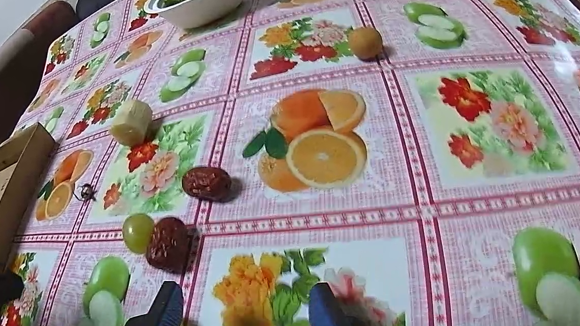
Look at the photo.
Question: Quick check: width of the dark date at <203, 182> in metres? Roughly is fine.
Answer: I'd estimate 0.02 m.

Question: What's the range from the camera to the green grape at <137, 228> in metres? Roughly is fine.
Answer: It's roughly 0.18 m from the lens.

Question: how far is the dark date at <203, 182> from the green grape at <137, 228> in real life
(Unit: metres) Roughly is fine.
Answer: Straight line: 0.05 m.

Question: Depth estimate for the dark date at <203, 182>, please. (Unit: metres) Roughly is fine.
Answer: About 0.18 m.

